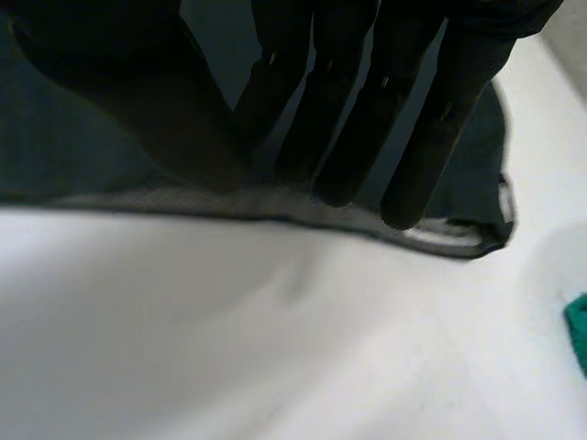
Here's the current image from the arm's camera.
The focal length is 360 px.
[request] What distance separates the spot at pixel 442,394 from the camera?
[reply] Roughly 22.5 cm from the viewpoint.
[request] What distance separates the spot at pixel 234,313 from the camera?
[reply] Roughly 18.3 cm from the viewpoint.
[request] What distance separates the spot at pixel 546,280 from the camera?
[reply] Roughly 32.8 cm from the viewpoint.
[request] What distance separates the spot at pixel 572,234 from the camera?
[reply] Roughly 38.7 cm from the viewpoint.
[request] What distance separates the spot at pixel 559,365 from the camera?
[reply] Roughly 29.0 cm from the viewpoint.
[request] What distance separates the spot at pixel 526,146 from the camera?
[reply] Roughly 41.8 cm from the viewpoint.
